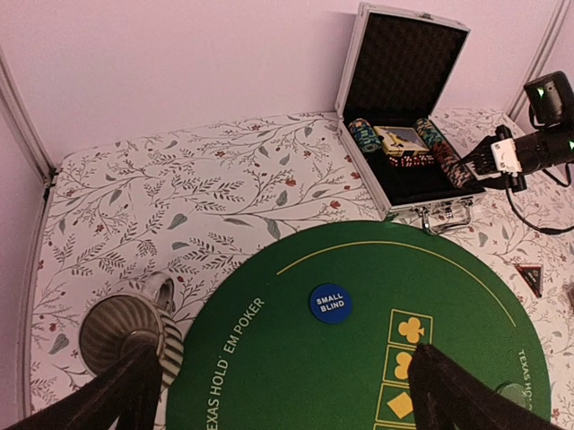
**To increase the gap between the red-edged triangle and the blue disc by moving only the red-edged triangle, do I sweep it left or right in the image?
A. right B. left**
A.

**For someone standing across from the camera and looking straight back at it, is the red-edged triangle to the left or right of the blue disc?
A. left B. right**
A.

